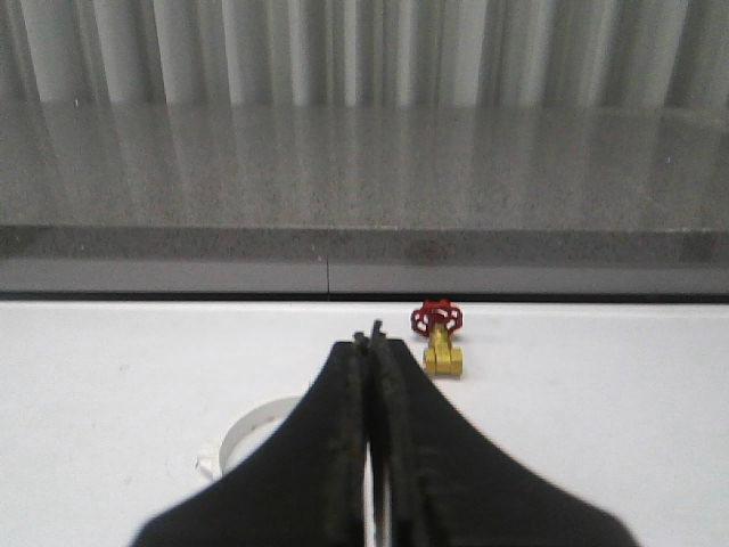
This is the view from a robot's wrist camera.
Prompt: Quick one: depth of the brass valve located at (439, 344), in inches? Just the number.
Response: 20.7

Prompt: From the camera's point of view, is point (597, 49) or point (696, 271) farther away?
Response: point (597, 49)

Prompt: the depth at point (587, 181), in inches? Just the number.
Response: 28.8

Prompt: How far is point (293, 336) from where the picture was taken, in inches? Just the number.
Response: 22.9

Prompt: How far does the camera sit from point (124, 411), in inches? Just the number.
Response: 19.1

